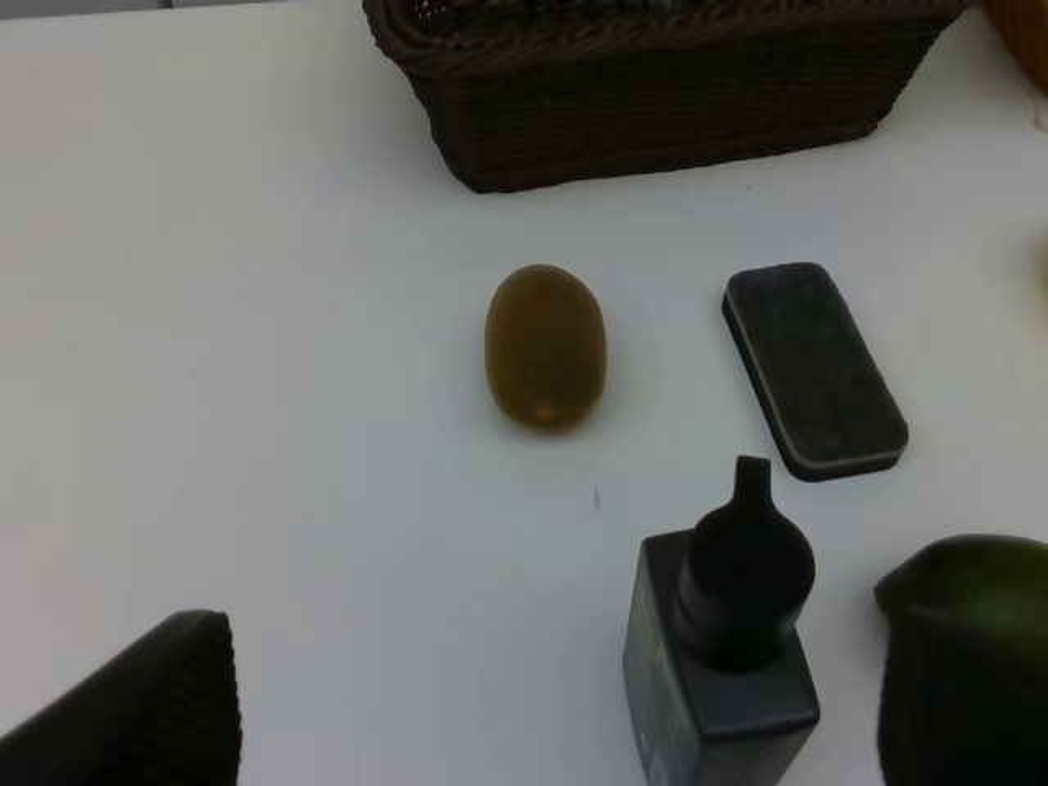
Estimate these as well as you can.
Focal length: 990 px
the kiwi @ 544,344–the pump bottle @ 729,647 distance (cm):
18.8
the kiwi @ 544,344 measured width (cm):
5.3
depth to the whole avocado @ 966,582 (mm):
352
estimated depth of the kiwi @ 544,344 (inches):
16.8
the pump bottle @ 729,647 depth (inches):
10.5
